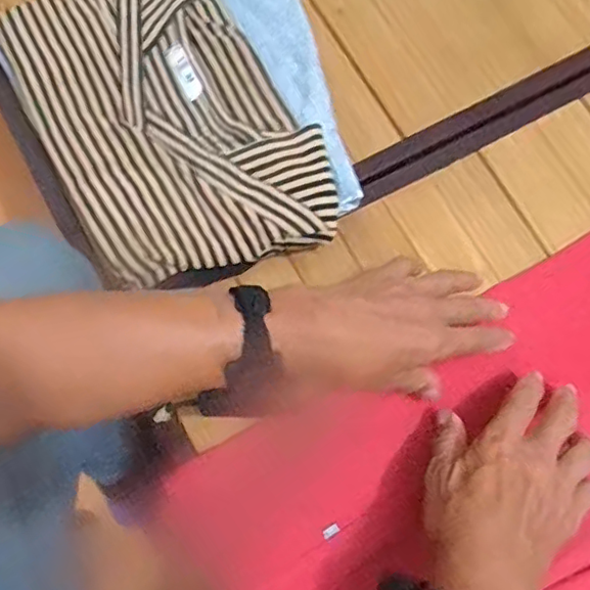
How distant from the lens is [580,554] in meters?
0.478

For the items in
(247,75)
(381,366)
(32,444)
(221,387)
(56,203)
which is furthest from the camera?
(247,75)

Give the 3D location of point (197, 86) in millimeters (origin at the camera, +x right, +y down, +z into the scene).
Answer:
(-89, -183, 546)

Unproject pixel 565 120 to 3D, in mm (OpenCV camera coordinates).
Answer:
(246, -157, 602)

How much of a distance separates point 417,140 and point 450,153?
0.032 meters

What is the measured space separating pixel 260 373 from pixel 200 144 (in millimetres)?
250

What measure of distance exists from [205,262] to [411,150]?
226mm

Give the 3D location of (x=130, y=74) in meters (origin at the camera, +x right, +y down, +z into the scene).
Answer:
(-0.150, -0.196, 0.545)

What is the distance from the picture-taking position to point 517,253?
0.562 metres

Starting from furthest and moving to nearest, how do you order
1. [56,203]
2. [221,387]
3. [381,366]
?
[56,203] > [381,366] > [221,387]

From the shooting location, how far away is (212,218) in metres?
0.501

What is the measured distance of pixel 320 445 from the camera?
0.482m

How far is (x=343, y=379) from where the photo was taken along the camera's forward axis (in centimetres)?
38.7

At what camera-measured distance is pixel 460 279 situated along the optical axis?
0.481 metres

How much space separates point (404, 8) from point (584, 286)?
317mm

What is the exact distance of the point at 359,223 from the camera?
0.550 m

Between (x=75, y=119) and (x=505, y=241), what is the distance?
40.2 centimetres

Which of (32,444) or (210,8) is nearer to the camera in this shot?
(32,444)

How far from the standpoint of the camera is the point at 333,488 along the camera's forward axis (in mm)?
472

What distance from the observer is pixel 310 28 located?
0.591m

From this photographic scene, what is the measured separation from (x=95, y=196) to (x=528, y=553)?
1.368 ft

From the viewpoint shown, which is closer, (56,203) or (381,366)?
(381,366)

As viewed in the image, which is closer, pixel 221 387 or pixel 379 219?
pixel 221 387
